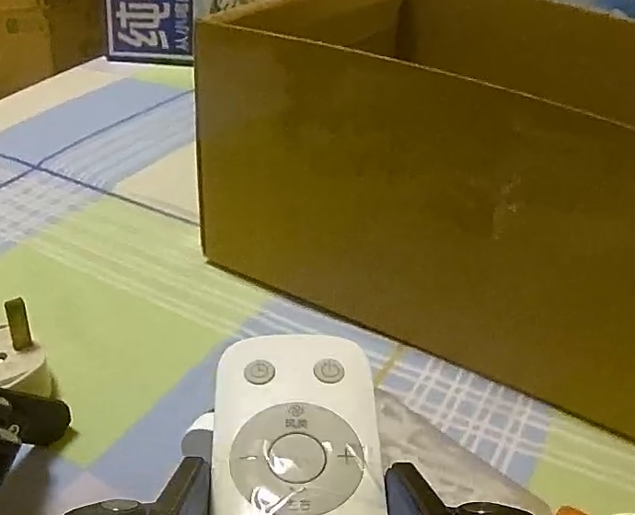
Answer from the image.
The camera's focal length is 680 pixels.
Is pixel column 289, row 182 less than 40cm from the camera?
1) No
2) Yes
2

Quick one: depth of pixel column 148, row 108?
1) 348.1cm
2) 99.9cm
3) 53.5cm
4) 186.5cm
3

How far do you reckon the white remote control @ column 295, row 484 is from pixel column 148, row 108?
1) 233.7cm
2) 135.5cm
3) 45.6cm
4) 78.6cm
3

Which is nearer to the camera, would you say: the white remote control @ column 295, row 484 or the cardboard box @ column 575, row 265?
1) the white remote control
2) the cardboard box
1

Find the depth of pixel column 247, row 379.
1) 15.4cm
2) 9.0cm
1

